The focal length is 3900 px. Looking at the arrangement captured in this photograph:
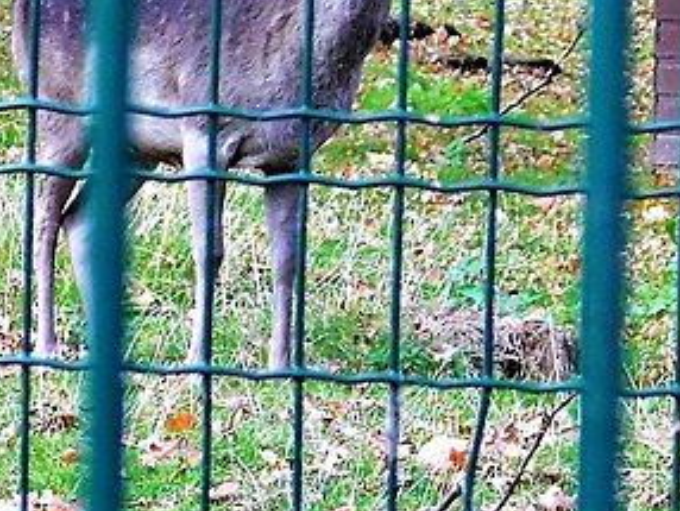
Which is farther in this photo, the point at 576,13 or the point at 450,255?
the point at 576,13

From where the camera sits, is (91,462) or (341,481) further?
(341,481)

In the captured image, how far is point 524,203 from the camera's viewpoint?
19183mm

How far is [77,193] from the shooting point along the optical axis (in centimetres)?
1603

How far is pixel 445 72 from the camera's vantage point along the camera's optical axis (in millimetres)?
26485

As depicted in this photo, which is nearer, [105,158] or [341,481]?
[105,158]

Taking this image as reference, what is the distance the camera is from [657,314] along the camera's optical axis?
50.4 feet

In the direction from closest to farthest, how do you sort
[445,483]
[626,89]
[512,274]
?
[626,89], [445,483], [512,274]

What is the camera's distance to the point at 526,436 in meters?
12.1

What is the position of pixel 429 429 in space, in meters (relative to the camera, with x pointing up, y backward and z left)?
(-0.54, -12.16, -0.28)

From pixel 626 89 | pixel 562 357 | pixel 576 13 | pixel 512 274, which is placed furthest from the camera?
pixel 576 13

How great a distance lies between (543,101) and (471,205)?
6.73 meters

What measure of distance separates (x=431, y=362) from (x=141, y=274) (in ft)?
7.35

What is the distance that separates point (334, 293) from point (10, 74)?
27.0 feet

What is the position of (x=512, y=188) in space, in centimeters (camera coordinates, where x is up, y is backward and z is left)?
(11, -624, -27)

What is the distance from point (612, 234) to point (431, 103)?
21.7m

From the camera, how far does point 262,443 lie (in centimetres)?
1186

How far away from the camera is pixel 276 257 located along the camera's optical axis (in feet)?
46.0

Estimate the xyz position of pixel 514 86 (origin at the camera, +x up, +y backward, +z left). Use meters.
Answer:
(1.15, -26.64, -1.19)

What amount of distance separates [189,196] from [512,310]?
1.37 metres

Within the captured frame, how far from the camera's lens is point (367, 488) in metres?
11.3

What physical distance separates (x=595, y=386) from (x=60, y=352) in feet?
39.1

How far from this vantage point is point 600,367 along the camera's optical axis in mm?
2789
